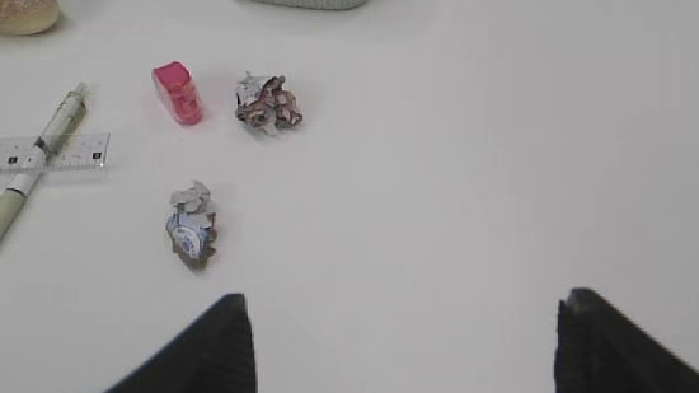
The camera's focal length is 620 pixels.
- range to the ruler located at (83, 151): 0.398m.
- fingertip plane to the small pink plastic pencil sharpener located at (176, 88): 0.297m.
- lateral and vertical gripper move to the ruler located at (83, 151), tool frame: Left by 0.198m, then down by 0.076m.
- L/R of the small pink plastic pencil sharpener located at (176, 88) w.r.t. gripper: Left.
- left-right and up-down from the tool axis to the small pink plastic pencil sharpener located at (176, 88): Left by 0.141m, then down by 0.041m.
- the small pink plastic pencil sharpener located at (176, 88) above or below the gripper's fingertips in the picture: Above.
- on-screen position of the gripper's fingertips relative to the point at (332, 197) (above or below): Below.
